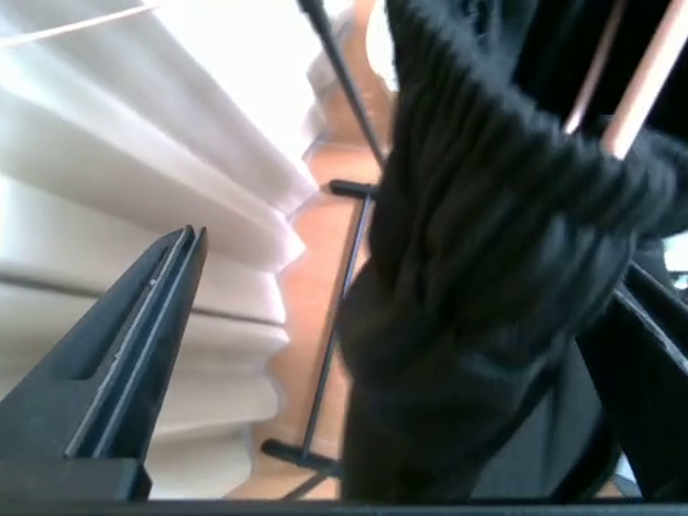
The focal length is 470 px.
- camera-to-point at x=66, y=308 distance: 68.1 cm.
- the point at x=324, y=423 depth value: 127.8 cm.
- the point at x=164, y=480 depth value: 101.0 cm.
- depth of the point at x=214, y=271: 104.8 cm.
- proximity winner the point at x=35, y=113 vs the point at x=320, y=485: The point at x=35, y=113.
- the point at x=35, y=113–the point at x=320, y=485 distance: 103.1 cm.
